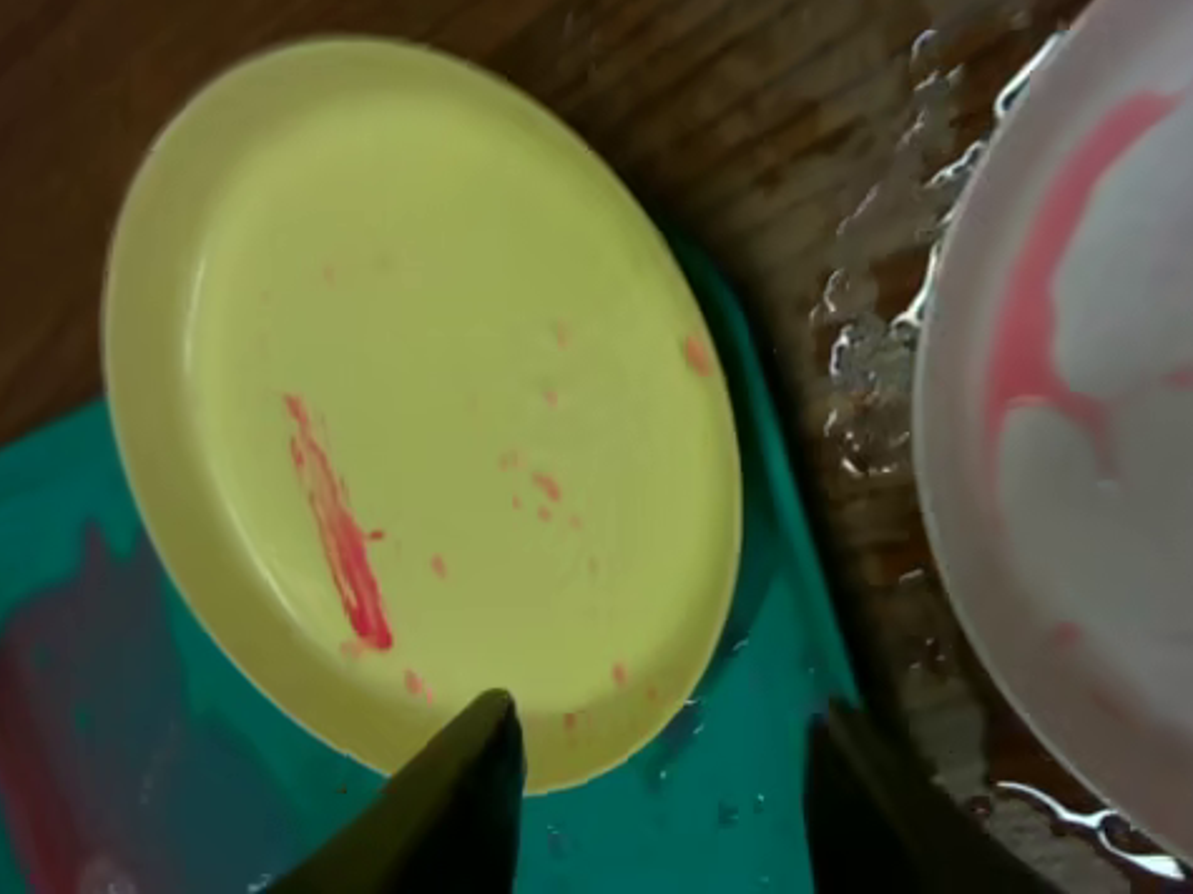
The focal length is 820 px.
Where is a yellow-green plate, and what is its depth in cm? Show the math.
Position in the image: (420, 403)
Opposite edges: (245, 63), (599, 771)
Apparent size = √((599 - 245)² + (771 - 63)²) = 792 px
Physical size ≈ 18.9 cm
Depth = focal length · physical size / apparent size = 820 · 18.9 / 792 = 19.6 cm
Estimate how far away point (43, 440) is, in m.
0.295
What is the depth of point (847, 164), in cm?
17.5
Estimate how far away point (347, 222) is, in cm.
20.6
